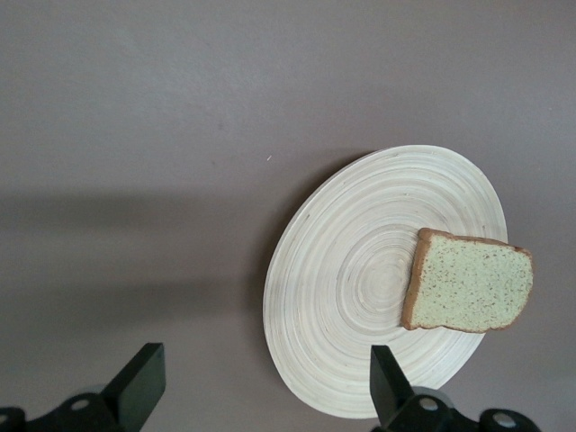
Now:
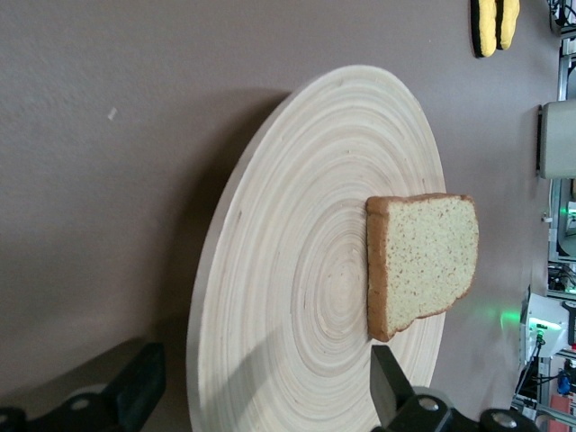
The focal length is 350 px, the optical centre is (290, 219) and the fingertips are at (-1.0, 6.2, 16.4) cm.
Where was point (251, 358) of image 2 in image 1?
[303, 288]
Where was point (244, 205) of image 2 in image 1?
[312, 212]
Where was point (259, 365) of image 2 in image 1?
[307, 294]
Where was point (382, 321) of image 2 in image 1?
[408, 315]
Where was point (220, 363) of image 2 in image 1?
[282, 278]
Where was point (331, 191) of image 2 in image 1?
[386, 216]
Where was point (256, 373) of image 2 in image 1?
[304, 297]
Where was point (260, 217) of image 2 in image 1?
[323, 220]
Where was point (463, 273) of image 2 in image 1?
[504, 310]
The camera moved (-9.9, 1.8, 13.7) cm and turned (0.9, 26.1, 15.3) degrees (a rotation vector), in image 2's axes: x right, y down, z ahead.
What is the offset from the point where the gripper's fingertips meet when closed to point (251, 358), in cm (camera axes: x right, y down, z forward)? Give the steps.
Same point in image 1: (303, 288)
Lens distortion: small
With the camera's turn undone = (303, 288) rotated by (-0.9, -26.1, -15.3) degrees = (158, 316)
Parallax in x = 158 - 251 = -93 px
Pixels from centre = 158 - 290 = -132 px
Depth = (focal length * move right - pixels from centre * move ahead) / parallax = (350 * (-9.9) - (-132) * 13.7) / (-93) = (-3465 - (-1808.4)) / (-93) = -1656.6 / (-93) = 17.8 cm
Right of the camera = (x - centre x) * depth / focal length = (251 - 290) * 17.8 / 350 = -2.0 cm
Down from the camera = (y - centre y) * depth / focal length = (358 - 219) * 17.8 / 350 = 7.1 cm
Offset = (right, down, depth) - fingertips = (-2.0, 7.1, 17.8) - (-1.0, 6.2, 16.4) = (-1.0, 0.9, 1.4) cm
If I closed now, would that point be between the fingertips? maybe
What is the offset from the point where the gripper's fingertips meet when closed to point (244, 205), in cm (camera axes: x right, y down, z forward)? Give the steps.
Same point in image 1: (312, 212)
Lens distortion: small
With the camera's turn undone = (312, 212) rotated by (-0.9, -26.1, -15.3) degrees = (145, 234)
Parallax in x = 145 - 244 = -99 px
Pixels from centre = 145 - 290 = -145 px
Depth = (focal length * move right - pixels from centre * move ahead) / parallax = (350 * (-9.9) - (-145) * 13.7) / (-99) = (-3465 - (-1986.5)) / (-99) = -1478.5 / (-99) = 14.9 cm
Right of the camera = (x - centre x) * depth / focal length = (244 - 290) * 14.9 / 350 = -2.0 cm
Down from the camera = (y - centre y) * depth / focal length = (205 - 219) * 14.9 / 350 = -0.6 cm
Offset = (right, down, depth) - fingertips = (-2.0, -0.6, 14.9) - (-1.0, 6.2, 16.4) = (-1.0, -6.8, -1.5) cm
If I closed now, would that point be between the fingertips? no
